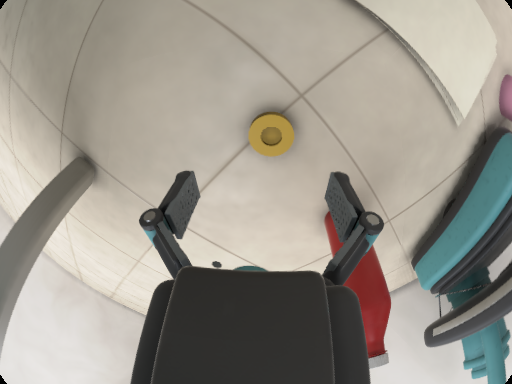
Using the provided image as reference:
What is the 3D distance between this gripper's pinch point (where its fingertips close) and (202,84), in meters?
0.169

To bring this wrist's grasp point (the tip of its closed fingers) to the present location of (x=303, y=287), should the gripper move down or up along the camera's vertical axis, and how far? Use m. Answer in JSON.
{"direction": "down", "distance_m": 0.024}

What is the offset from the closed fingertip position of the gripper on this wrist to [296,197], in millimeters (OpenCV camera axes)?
(66, 16, 188)

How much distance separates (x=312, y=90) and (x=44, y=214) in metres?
0.460

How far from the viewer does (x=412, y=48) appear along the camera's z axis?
138 millimetres

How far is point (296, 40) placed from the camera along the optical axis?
17.1 centimetres

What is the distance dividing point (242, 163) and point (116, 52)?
0.882 ft

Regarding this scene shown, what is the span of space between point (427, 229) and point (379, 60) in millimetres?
480

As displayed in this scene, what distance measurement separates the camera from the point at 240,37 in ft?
0.564

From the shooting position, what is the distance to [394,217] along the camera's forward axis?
348 mm

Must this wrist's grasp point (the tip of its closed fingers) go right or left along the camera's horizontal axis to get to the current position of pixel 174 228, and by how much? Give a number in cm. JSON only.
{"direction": "left", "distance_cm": 5.3}

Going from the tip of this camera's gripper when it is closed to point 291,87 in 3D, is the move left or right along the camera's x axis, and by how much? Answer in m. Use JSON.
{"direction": "right", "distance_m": 0.040}

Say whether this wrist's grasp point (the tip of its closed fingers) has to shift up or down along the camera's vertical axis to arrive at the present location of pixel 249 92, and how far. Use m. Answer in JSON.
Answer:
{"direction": "up", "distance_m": 0.120}

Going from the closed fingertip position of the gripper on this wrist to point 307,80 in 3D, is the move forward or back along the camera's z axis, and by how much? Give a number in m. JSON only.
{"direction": "forward", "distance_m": 0.066}

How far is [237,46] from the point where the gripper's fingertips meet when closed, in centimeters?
17.5

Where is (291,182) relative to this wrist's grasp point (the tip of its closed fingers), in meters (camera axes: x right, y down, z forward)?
(0.053, -0.009, 0.168)

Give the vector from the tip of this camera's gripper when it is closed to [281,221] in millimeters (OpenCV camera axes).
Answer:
(45, 64, 228)

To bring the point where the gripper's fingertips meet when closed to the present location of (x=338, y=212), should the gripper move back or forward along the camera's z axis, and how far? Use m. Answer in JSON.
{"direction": "back", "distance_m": 0.026}

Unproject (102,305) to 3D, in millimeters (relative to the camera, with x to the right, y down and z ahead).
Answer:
(-1463, 1082, 1150)

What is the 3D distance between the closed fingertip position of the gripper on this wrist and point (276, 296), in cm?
10.8
